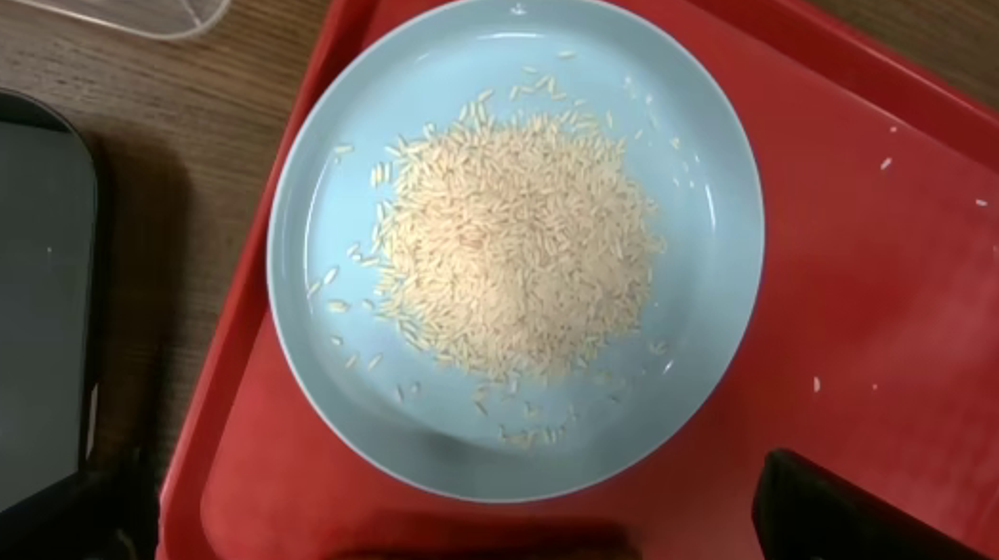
Question: Would the red tray at (914, 301) have to move leftward in the picture to reach its centre?
A: no B: yes
Answer: B

Question: Which way should the camera pan to push the red tray at (914, 301) out of the frame as quickly as possible: left or right?
A: right B: left
Answer: B

